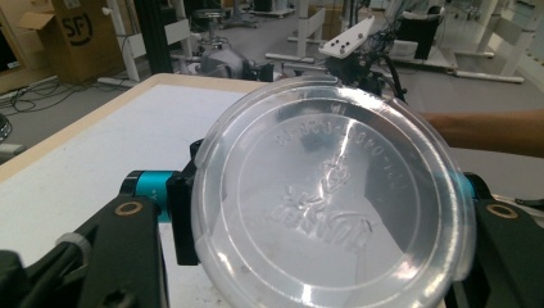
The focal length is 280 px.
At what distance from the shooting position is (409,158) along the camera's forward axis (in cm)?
7.3

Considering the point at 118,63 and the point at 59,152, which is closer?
the point at 59,152

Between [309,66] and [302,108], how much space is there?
252.2 centimetres

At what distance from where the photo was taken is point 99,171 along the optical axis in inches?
14.73

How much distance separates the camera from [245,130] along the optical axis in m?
0.080

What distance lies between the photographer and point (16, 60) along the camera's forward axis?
81.56 inches

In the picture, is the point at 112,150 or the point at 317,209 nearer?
the point at 317,209

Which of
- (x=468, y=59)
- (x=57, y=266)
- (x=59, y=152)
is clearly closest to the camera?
(x=57, y=266)

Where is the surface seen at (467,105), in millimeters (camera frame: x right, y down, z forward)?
(1329, -327, 1878)

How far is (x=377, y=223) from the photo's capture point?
0.070m

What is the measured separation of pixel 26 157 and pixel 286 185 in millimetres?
526

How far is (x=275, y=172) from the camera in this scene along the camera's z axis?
0.251 ft

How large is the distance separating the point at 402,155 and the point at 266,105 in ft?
0.130

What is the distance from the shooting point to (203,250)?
0.068 meters

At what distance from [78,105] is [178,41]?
1133 millimetres

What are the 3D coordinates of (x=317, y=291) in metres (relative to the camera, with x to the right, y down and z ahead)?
(0.011, 0.032, 0.065)

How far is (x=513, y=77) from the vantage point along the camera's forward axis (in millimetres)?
2282

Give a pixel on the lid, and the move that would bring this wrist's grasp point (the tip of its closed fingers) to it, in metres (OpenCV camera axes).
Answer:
(334, 159), offset (0.007, -0.006, -0.037)
